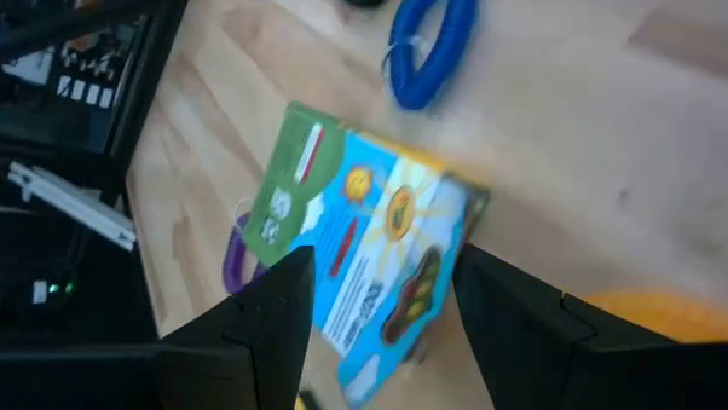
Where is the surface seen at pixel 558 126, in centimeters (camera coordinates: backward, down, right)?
(-12.1, -2.4, 5.9)

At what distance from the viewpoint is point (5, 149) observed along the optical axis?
395 mm

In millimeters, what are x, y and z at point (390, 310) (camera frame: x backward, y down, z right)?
(-120, 32, 8)

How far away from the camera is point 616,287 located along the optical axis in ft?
0.343

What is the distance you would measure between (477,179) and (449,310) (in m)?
0.047

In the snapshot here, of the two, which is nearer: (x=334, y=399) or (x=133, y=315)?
(x=334, y=399)

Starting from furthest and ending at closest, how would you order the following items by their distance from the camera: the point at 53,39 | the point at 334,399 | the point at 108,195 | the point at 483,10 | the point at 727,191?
the point at 108,195, the point at 53,39, the point at 334,399, the point at 483,10, the point at 727,191

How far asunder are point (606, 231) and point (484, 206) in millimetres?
37

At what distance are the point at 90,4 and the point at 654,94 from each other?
0.456 m

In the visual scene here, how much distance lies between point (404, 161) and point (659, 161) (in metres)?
0.068

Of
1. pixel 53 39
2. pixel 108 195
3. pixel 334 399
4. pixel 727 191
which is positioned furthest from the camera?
pixel 108 195

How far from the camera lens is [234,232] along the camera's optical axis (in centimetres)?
24.1

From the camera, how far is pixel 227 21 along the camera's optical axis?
1.037 ft

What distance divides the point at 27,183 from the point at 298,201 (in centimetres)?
41.0

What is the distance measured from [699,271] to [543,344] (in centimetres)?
5.6

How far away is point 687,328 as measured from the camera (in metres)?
0.089

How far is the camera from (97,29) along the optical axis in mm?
376

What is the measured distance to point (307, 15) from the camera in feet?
0.757

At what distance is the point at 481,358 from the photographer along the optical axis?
90 mm

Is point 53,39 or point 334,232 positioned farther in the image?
point 53,39

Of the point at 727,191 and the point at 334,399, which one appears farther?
the point at 334,399

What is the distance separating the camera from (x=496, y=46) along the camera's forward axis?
13.9 centimetres

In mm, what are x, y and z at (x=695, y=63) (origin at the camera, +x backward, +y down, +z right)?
(-99, -35, 83)
